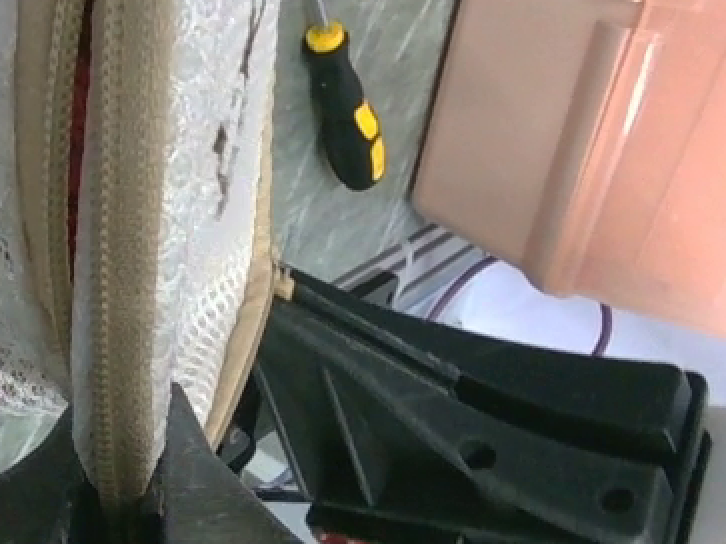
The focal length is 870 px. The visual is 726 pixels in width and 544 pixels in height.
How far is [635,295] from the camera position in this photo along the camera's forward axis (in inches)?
20.98

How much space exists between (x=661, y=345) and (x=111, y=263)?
71.4 centimetres

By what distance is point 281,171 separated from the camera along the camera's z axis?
1.440 ft

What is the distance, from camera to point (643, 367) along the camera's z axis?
0.24 meters

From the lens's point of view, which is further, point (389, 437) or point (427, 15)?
point (427, 15)

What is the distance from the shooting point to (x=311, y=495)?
0.27 meters

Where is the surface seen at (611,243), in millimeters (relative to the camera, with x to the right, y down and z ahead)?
(135, -16, 527)

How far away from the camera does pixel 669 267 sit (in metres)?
0.52

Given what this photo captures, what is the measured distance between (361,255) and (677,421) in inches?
13.61

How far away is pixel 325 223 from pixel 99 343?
415 mm

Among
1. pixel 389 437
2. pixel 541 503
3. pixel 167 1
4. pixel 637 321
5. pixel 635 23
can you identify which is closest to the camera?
pixel 167 1

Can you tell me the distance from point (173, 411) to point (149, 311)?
2.9 centimetres

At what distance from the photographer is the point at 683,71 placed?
1.564 ft

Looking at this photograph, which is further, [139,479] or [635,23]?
[635,23]

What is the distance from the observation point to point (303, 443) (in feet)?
0.85

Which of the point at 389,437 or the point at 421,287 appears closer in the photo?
the point at 389,437

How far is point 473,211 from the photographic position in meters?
0.56

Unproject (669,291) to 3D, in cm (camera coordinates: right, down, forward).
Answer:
(16.5, 1.1, 52.4)

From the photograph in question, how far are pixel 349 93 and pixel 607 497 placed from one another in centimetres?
25.3

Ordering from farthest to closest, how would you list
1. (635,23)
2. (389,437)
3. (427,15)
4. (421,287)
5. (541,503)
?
1. (421,287)
2. (427,15)
3. (635,23)
4. (389,437)
5. (541,503)

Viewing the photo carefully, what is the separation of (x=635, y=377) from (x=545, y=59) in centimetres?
29.8

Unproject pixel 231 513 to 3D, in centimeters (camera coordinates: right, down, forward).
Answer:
(-1.3, 2.4, 8.6)

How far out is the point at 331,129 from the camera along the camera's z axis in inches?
17.30
